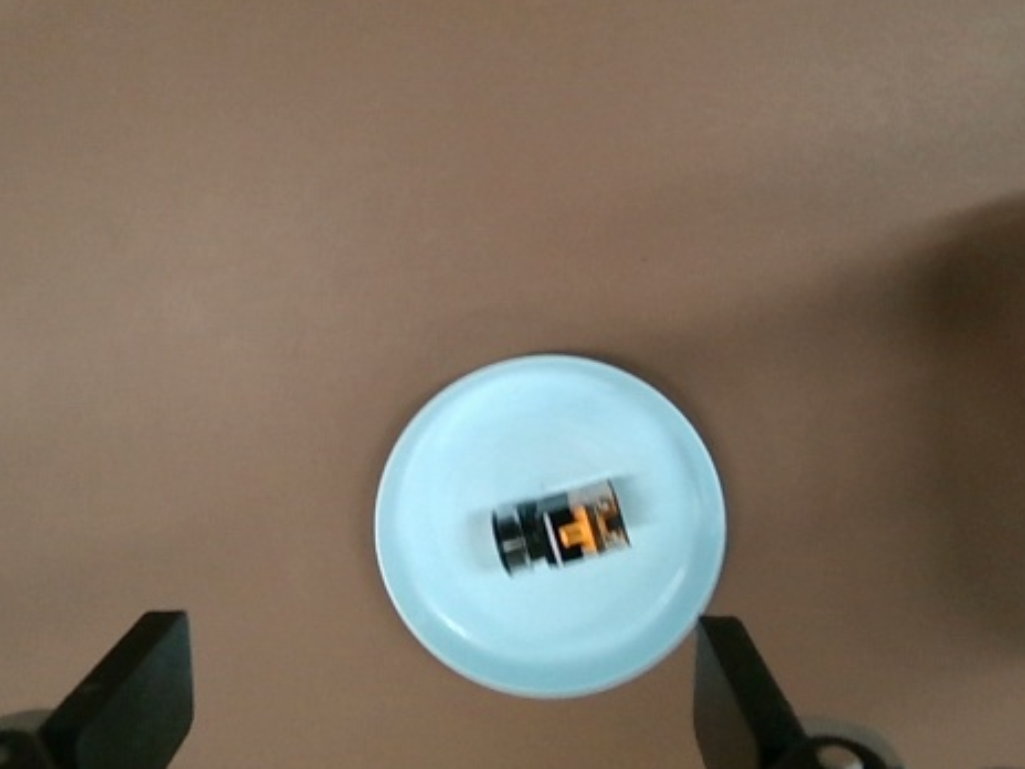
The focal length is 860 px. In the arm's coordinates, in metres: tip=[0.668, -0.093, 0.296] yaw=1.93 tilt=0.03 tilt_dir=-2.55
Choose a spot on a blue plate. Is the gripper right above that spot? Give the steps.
Blue plate: at (531, 427)
Spot straight below the gripper: (483, 421)
Offset right in the image ~ 0.026 m
Offset up in the image ~ -0.004 m
Image right, in the arm's axes = (cos(yaw), sin(yaw)) = (cos(1.93), sin(1.93)) = (-0.352, 0.936)
Image up, in the arm's axes = (-sin(yaw), cos(yaw)) = (-0.936, -0.352)
Move = offset right * image right + offset up * image up = 0.026 * (-0.352, 0.936) + (-0.004) * (-0.936, -0.352) = (-0.005, 0.026) m
Goal = tip + move = (0.668, -0.093) + (-0.005, 0.026) = (0.663, -0.067) m
Distance to move = sqrt((-0.005)**2 + 0.026**2) = 0.026 m
Lined up (within 0.02 m)? 0.026 >= 0.02, so no
